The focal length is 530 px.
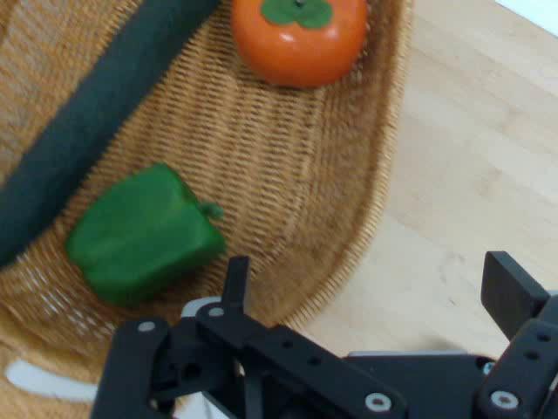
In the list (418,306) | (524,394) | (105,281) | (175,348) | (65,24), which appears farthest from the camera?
(65,24)

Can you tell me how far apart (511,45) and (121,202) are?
29.9 centimetres

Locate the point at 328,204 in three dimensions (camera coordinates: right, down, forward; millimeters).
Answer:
(32, -3, 341)

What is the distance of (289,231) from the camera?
347 mm

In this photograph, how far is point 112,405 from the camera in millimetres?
99

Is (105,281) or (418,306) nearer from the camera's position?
(105,281)

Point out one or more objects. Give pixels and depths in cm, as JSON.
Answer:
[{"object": "green bell pepper", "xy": [143, 233], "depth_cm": 28.7}]

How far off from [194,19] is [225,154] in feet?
0.323

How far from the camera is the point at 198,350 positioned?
0.128 metres

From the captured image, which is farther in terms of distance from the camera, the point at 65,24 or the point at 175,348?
the point at 65,24

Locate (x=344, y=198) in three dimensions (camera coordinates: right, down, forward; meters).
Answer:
(0.040, -0.006, 0.324)

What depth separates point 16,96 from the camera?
36.3 cm

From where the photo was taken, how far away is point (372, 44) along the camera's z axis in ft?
1.134

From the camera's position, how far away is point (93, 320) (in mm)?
321

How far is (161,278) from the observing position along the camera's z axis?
11.58 inches

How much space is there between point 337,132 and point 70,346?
211 millimetres

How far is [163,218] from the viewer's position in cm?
28.7

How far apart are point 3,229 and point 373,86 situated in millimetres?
232
